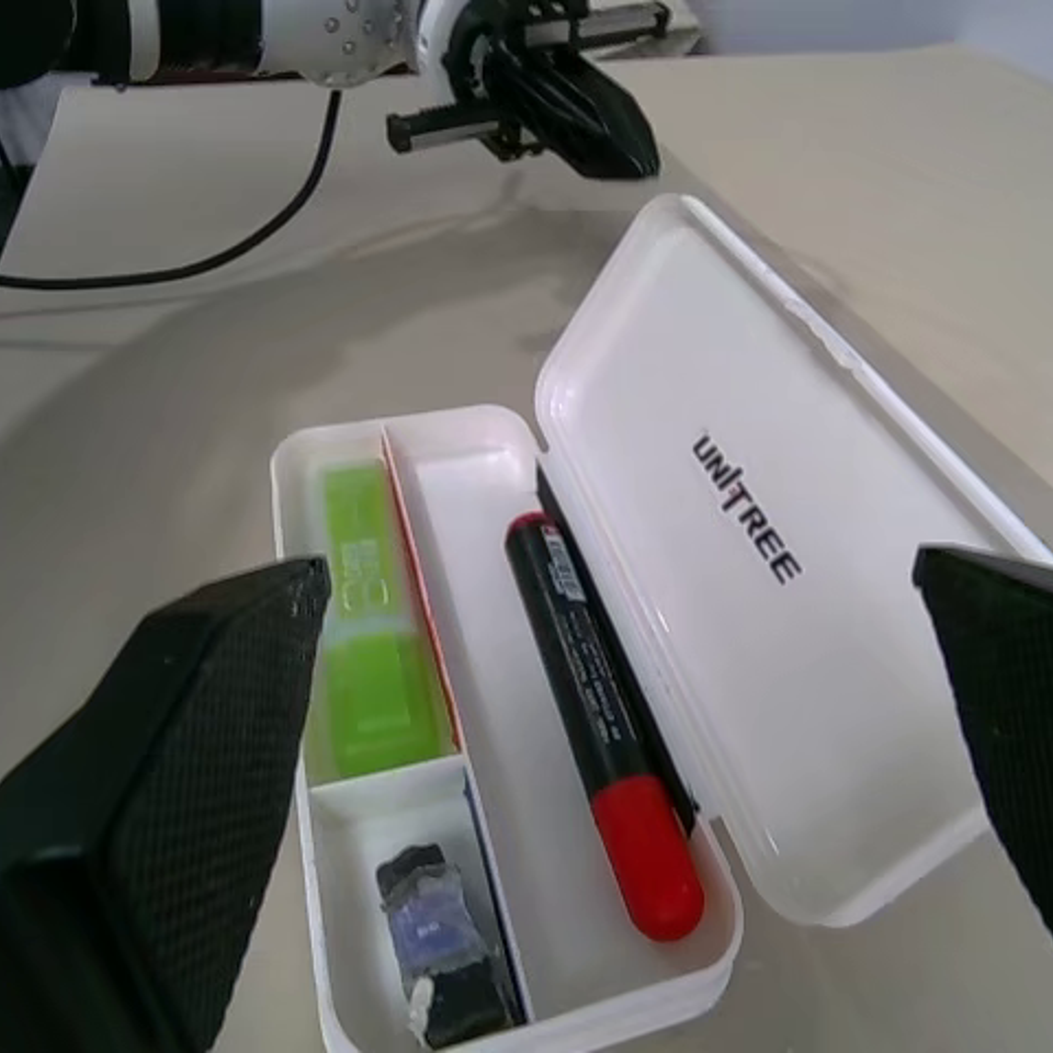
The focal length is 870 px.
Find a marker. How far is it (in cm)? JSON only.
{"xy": [643, 839], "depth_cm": 18.2}
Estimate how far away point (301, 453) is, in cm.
27.8
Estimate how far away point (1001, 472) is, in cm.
34.8
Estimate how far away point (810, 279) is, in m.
0.463
